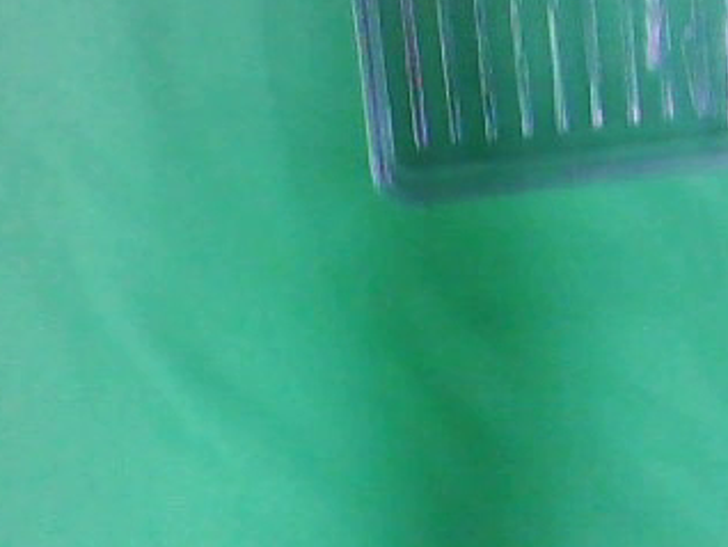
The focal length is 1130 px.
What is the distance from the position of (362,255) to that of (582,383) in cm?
8.1

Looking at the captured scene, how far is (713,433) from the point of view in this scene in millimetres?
362

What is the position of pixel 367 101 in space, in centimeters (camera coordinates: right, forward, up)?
(0.1, 34.3, 5.2)

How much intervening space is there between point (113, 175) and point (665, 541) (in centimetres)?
21.0

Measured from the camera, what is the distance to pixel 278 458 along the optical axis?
1.168ft

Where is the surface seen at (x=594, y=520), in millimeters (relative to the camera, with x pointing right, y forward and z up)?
(74, 363, -80)

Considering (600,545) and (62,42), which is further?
(600,545)

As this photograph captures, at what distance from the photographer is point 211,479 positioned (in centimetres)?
35.6

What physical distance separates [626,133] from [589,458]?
4.08 inches

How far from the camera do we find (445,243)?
13.78 inches

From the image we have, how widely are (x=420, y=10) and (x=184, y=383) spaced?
135 mm

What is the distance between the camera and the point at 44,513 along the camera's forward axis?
0.354 m

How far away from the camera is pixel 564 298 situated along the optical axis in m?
0.354

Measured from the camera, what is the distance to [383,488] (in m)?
0.359

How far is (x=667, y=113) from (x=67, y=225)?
0.186 meters

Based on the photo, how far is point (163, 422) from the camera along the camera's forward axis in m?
0.353

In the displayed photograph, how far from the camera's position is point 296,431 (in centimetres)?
35.5

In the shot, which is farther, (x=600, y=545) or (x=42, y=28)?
(x=600, y=545)

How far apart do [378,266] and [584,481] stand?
0.096 meters

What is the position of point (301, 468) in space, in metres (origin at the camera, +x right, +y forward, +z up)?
(-0.020, 0.357, -0.062)
